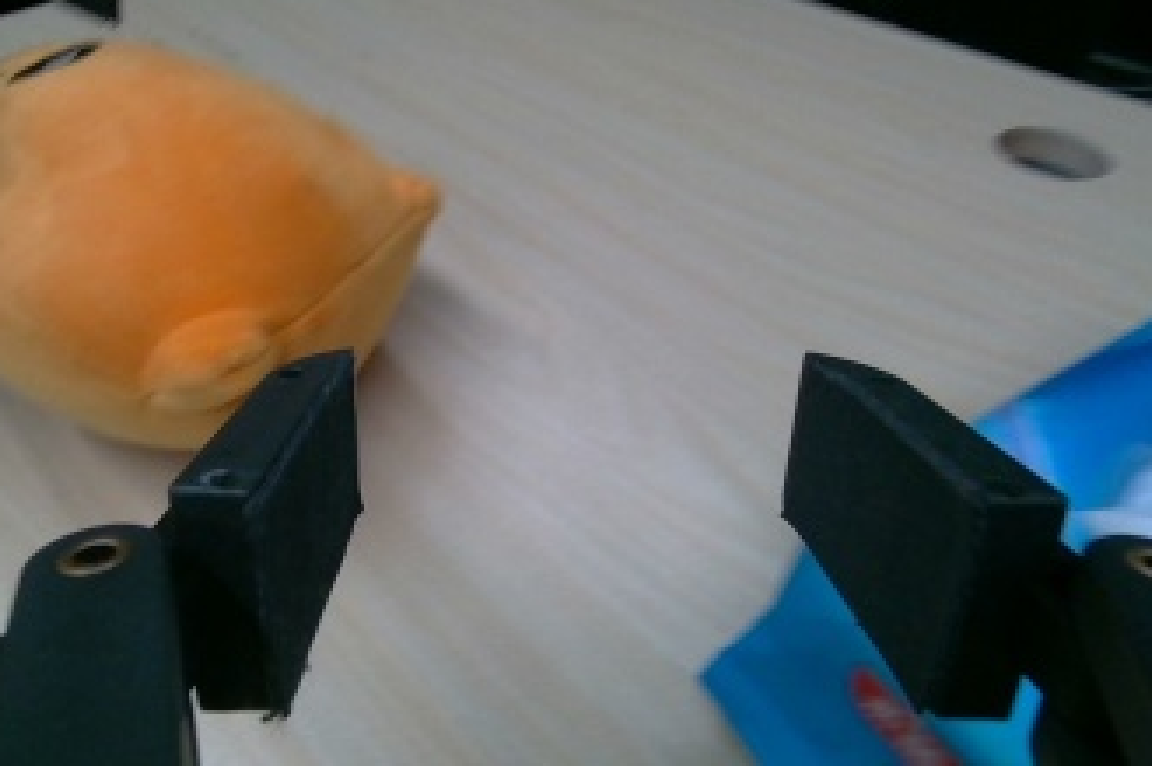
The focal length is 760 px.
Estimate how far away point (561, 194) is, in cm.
34.3
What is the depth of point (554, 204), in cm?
33.7
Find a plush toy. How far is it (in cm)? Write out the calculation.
Position in the image: (173, 232)
Opposite edges: (70, 413), (238, 78)
Size in pixels = √((238 − 70)² + (413 − 78)²) = 375 px
True size ≈ 10.1 cm
Distance = focal length × true size ÷ size in pixels = 760 × 10.1 ÷ 375 = 20.5 cm
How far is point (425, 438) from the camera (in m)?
0.247
